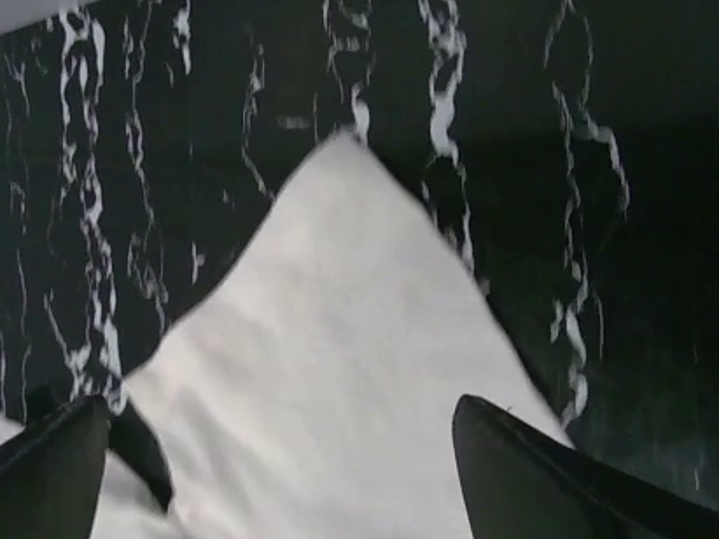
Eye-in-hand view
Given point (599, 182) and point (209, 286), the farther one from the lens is point (209, 286).
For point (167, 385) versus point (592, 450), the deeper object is point (167, 385).
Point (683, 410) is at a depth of 20.5 cm.
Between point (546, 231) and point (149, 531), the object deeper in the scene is point (149, 531).
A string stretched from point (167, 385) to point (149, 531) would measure 8.6 cm.
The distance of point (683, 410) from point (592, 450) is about 3.0 cm.
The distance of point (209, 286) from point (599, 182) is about 17.3 cm.
